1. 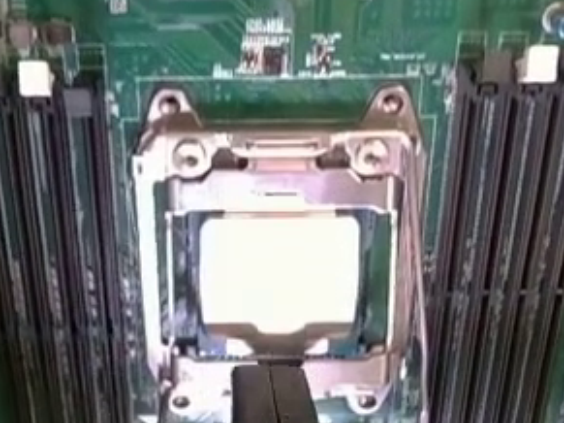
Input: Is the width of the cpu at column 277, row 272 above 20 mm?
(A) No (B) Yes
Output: (B) Yes
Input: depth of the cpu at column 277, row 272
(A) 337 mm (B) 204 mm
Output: (B) 204 mm
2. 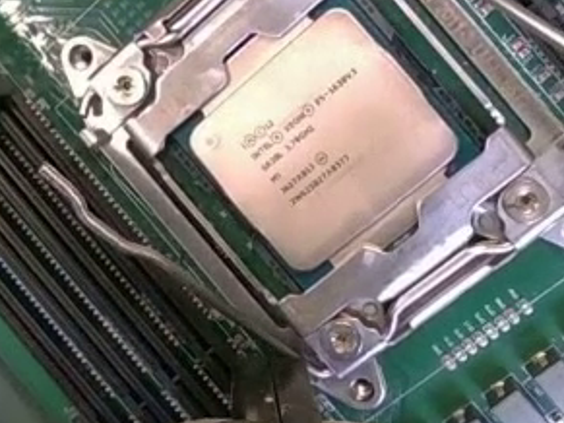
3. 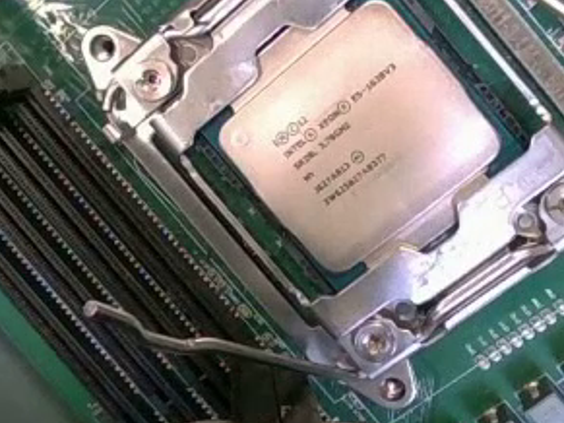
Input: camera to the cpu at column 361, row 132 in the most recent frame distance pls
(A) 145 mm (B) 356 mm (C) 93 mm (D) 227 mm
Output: (A) 145 mm
